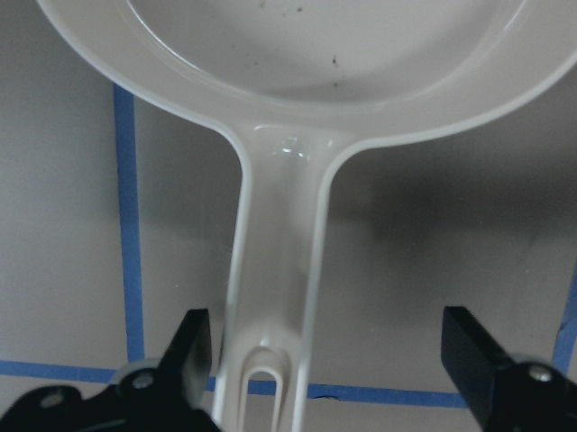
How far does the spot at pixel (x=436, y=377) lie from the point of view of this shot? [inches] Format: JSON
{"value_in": 9.3}

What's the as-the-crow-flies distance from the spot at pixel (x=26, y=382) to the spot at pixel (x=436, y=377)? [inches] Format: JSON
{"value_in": 9.3}

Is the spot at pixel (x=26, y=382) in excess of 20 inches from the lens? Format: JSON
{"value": false}

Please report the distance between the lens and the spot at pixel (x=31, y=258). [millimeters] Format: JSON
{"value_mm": 227}

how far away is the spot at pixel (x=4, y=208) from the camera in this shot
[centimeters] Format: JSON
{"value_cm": 22.0}

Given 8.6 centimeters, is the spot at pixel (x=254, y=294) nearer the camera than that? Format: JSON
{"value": false}

